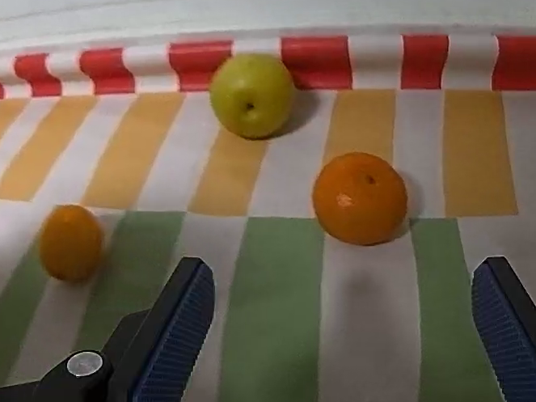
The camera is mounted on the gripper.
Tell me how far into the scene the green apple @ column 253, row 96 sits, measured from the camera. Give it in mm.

266 millimeters

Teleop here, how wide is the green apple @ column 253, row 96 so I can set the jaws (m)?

0.05 meters

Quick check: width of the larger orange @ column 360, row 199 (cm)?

4 centimeters

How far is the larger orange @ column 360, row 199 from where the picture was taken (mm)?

210 millimeters

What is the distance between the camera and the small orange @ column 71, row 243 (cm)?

20 centimeters

